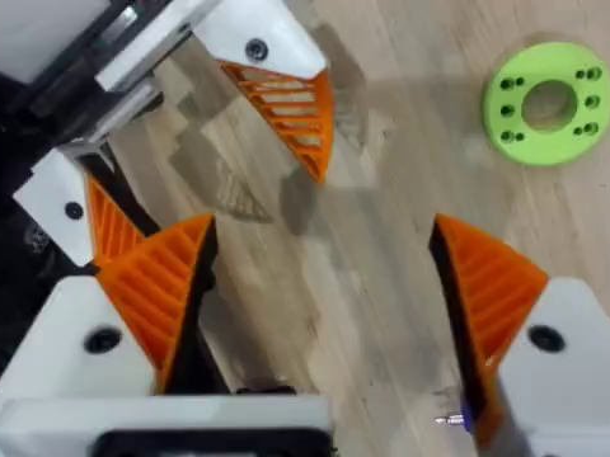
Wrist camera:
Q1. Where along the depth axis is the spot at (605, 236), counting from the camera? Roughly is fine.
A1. ~37cm

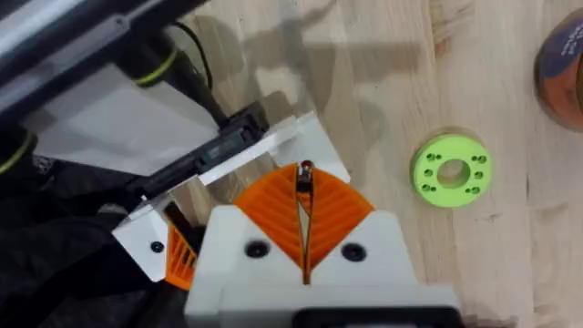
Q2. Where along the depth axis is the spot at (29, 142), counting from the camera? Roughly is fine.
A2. ~12cm

